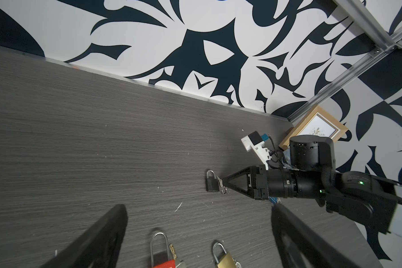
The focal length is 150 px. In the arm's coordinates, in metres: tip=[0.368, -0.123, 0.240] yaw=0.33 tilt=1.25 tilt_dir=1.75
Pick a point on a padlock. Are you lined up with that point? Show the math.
Padlock: pixel (211, 182)
Spot straight below the gripper: (137, 254)
Gap right in the picture: about 0.142 m
Gap up in the picture: about 0.135 m
Picture right, in the arm's axes = (cos(yaw), sin(yaw)) = (cos(0.33), sin(0.33)) = (0.946, 0.324)
Picture up, in the arm's axes = (-sin(yaw), cos(yaw)) = (-0.324, 0.946)
Move = gap right * picture right + gap up * picture up = 0.142 * (0.946, 0.324) + 0.135 * (-0.324, 0.946) = (0.091, 0.174) m
Target = tip + move = (0.368, -0.123) + (0.091, 0.174) = (0.459, 0.051) m
Length of the move = sqrt(0.091^2 + 0.174^2) = 0.196 m
Lined up (within 0.02 m)? 0.196 >= 0.02, so no
